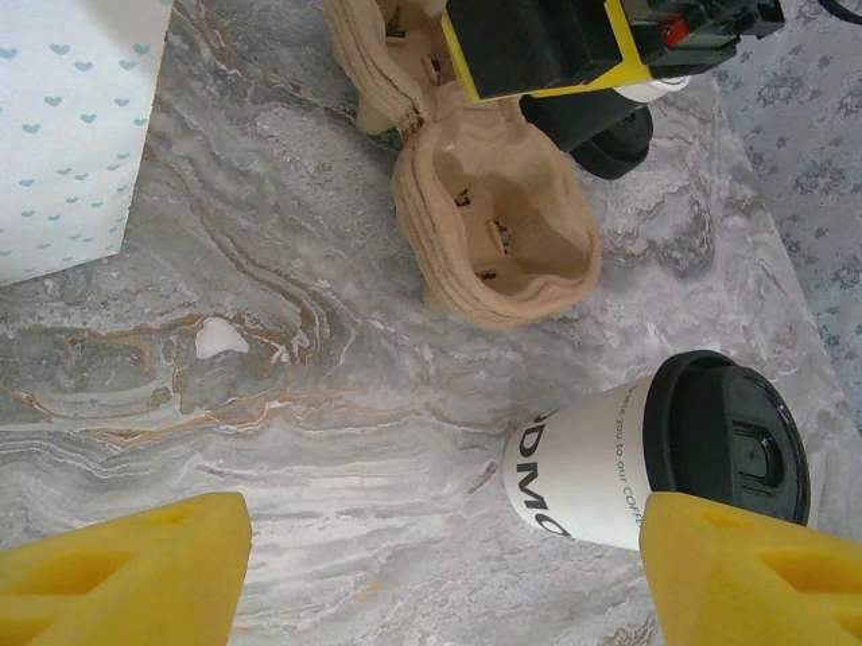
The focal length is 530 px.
(1) Would it be a mistake to say the brown pulp cup carrier is farther from the camera than the black lid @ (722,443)?
Solution: no
(2) Would rotating the camera to the right push the black lid further from the centre of view?
Solution: no
(3) If the gripper moved left, as seen from its wrist camera, would that carry it toward the black lid?
Solution: no
(4) Sorting the brown pulp cup carrier and the black lid by pixel row counted from the top, largest first, which ends up first in the list: the brown pulp cup carrier or the black lid?
Solution: the black lid
(5) Suppose a laser rangefinder on the camera measures both. Which reflection returns sooner, the black lid or the brown pulp cup carrier?
Solution: the black lid
